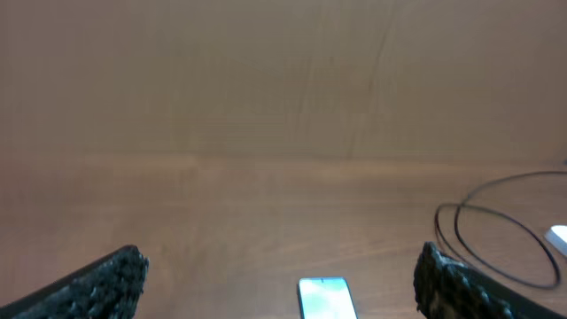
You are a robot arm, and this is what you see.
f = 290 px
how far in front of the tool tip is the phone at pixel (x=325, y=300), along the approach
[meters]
To be level with the phone at pixel (x=325, y=300), the gripper must still advance 0.208 meters.
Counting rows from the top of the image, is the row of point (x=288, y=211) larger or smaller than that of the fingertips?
The row number is smaller for point (x=288, y=211).
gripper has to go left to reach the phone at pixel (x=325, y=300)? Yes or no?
no
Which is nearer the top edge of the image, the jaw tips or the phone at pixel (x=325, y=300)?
The jaw tips are closer to the top edge than the phone at pixel (x=325, y=300).
